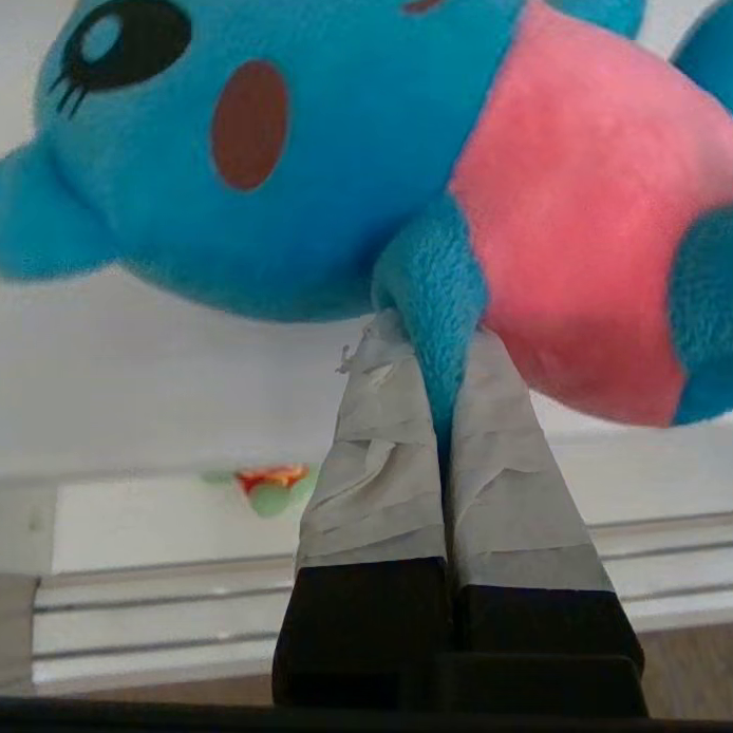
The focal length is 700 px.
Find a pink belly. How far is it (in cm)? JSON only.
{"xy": [606, 155], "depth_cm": 11.4}
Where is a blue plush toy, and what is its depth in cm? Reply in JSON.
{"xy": [339, 145], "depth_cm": 11.5}
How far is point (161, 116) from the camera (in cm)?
11.5
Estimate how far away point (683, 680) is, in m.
0.741
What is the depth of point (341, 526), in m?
0.087
